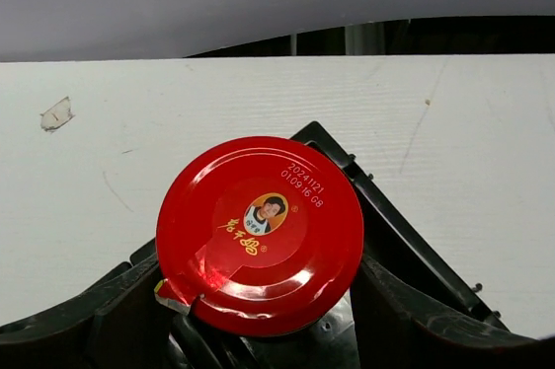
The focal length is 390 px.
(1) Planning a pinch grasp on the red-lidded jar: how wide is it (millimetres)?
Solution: 66
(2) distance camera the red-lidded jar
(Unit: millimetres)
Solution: 122
